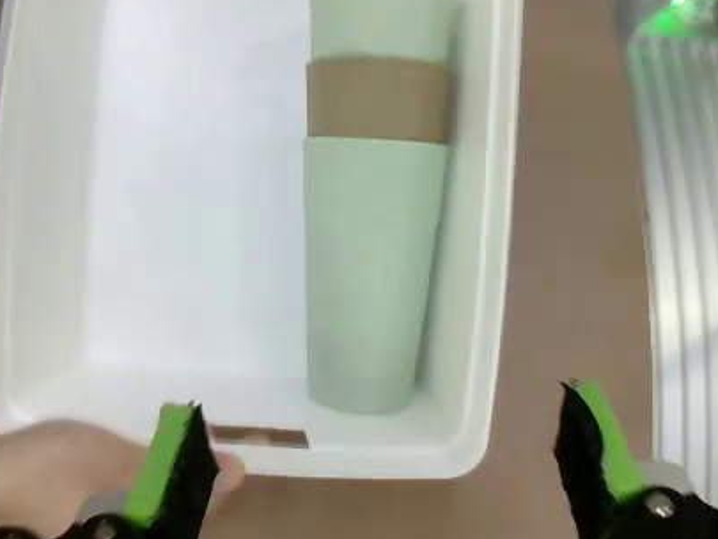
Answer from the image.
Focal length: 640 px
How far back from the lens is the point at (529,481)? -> 44.7 centimeters
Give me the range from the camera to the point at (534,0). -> 54.6 centimeters
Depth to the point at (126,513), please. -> 9.9 centimeters
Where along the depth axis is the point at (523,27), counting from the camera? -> 53.8 centimeters
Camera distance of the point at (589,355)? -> 47.0 centimeters
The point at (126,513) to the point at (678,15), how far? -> 82.4 centimeters
